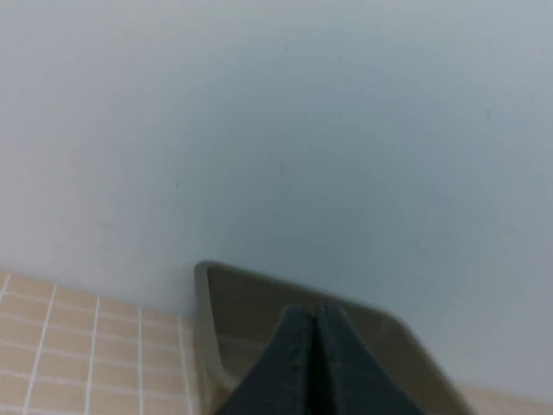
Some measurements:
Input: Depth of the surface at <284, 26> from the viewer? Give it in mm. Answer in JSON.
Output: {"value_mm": 542}
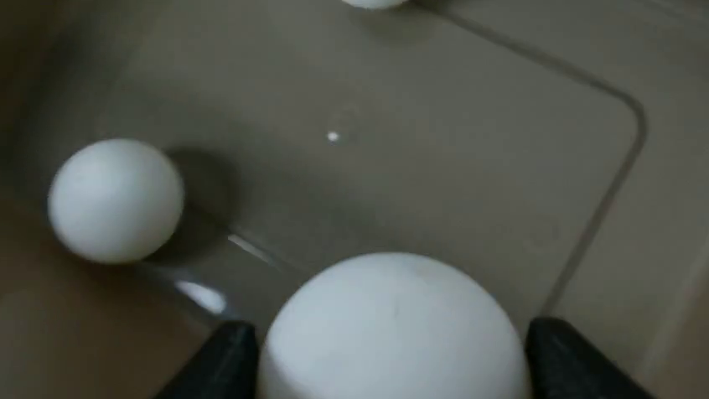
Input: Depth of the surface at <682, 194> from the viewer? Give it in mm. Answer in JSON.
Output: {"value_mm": 216}
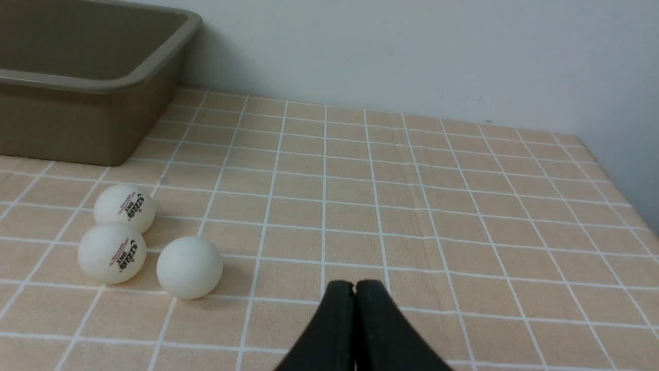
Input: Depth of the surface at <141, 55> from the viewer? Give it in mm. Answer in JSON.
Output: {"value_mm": 533}
